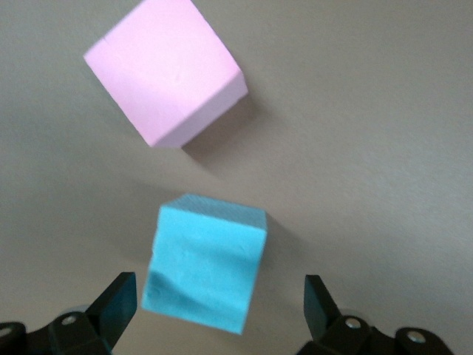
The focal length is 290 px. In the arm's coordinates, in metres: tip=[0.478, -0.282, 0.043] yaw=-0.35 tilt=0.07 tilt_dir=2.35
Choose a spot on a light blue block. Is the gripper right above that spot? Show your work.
Light blue block: pixel (205, 260)
Going straight down, the gripper lands at: (220, 289)
Offset right in the picture ≈ -0.008 m
Offset up in the picture ≈ 0.018 m
Picture right, in the arm's axes = (cos(yaw), sin(yaw)) = (cos(-0.35), sin(-0.35)) = (0.939, -0.343)
Picture up, in the arm's axes = (-sin(yaw), cos(yaw)) = (0.343, 0.939)
Move = offset right × picture right + offset up × picture up = -0.008 × (0.939, -0.343) + 0.018 × (0.343, 0.939) = (-0.001, 0.020) m
Goal = tip + move = (0.478, -0.282) + (-0.001, 0.020) = (0.477, -0.262) m
Distance to move = √((-0.001)² + 0.020²) = 0.02002 m
Lined up (within 0.02 m)? 0.02002 ≥ 0.02, so no
